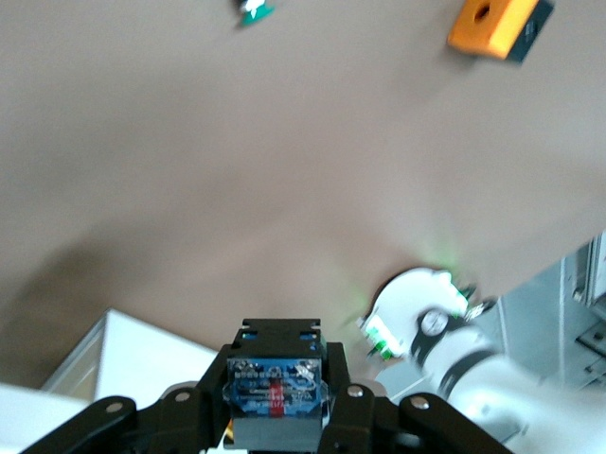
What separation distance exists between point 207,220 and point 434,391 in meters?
0.421

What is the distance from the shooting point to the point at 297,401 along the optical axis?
4.98 inches

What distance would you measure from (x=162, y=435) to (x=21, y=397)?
401mm

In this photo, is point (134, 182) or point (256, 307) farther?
point (256, 307)

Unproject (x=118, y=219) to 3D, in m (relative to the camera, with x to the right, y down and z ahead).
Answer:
(-0.231, -0.011, 0.452)

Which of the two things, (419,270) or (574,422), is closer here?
(574,422)

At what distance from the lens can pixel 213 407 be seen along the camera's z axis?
0.120m

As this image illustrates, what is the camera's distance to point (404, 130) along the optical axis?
20.68 inches

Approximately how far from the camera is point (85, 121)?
0.387 metres

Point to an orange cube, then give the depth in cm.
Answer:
[494, 25], 41.7 cm

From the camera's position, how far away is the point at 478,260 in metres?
0.736

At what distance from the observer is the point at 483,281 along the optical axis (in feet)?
2.549

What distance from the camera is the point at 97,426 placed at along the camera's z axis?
0.099 meters

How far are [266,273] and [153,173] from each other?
0.745 ft

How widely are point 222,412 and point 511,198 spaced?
2.281ft

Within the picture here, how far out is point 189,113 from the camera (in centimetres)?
41.7

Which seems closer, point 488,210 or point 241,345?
point 241,345

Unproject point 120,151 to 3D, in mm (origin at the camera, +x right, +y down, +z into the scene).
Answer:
(-210, -87, 414)
